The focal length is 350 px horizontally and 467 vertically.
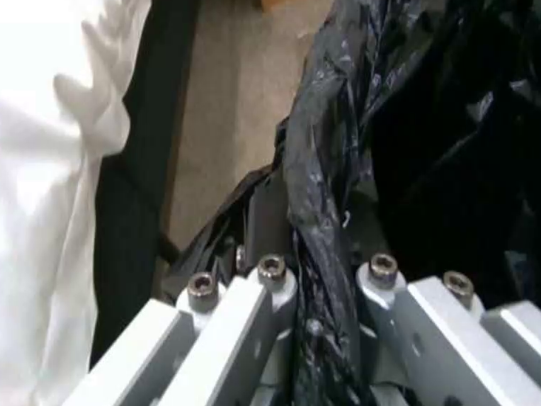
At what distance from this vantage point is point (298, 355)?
0.092 m

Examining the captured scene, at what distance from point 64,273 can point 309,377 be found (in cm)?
23.4

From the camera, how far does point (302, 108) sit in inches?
4.44

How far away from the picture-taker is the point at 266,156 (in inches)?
29.24

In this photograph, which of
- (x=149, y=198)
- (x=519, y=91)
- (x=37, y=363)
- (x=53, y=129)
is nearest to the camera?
(x=519, y=91)

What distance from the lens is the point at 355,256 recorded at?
97 mm

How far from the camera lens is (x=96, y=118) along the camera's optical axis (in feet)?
0.970

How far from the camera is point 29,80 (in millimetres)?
236

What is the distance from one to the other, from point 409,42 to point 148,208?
40.1cm

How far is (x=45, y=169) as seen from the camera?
246 millimetres

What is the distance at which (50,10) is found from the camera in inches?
10.23

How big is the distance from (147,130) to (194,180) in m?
0.300

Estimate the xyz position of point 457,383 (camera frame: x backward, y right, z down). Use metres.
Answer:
(-0.068, 0.037, 0.027)

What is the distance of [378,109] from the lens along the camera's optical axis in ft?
0.408

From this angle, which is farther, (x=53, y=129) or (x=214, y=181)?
(x=214, y=181)

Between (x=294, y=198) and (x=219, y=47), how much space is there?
950 mm

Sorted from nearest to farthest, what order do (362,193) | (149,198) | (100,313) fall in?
(362,193), (100,313), (149,198)

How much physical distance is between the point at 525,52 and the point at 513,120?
0.090 feet

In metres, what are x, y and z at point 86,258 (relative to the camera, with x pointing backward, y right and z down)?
(-0.286, -0.153, 0.035)

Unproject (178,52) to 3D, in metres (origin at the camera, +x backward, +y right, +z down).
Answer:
(-0.620, -0.167, -0.206)

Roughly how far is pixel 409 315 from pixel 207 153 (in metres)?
0.754

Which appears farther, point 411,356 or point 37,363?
point 37,363

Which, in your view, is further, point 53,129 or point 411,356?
point 53,129
